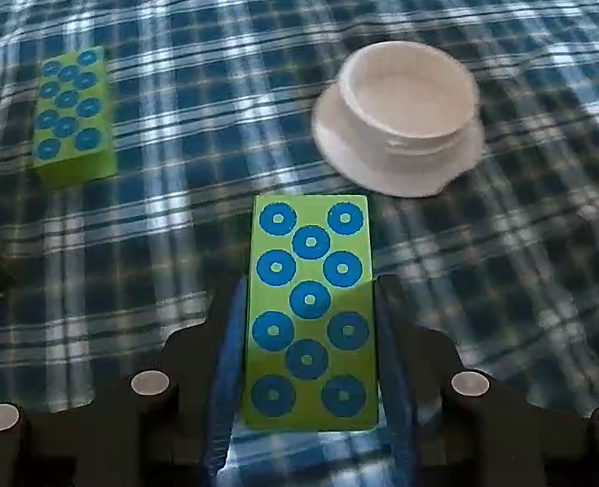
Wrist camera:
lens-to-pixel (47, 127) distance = 0.165 m
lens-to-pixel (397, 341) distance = 0.094 m
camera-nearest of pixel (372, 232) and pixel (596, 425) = Pixel (596, 425)
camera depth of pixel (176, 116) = 0.188 m
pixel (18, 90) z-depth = 0.192 m
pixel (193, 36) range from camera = 0.211 m
